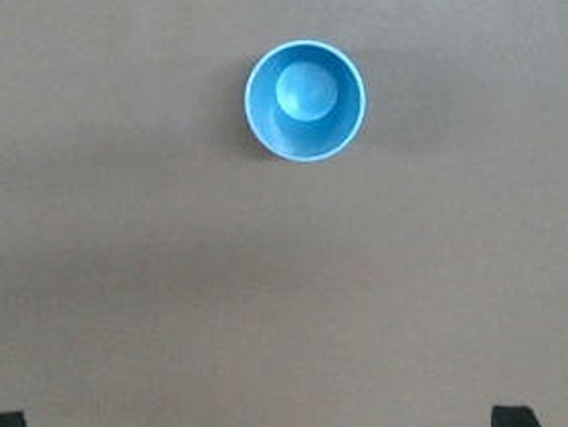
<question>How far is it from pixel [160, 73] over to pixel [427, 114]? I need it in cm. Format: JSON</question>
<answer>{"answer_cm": 20.9}</answer>
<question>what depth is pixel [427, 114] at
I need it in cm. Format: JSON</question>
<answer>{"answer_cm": 60.0}</answer>
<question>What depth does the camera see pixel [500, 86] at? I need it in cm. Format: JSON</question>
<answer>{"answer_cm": 59.1}</answer>
